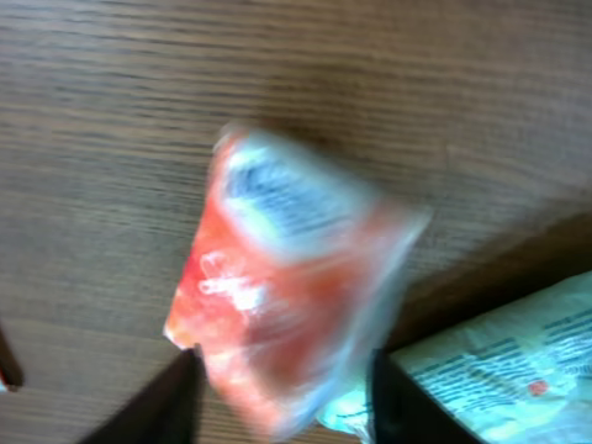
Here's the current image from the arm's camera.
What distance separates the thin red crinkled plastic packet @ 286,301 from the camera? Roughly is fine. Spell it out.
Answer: Ten centimetres
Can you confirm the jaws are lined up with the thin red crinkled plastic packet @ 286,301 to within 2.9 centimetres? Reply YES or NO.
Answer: YES
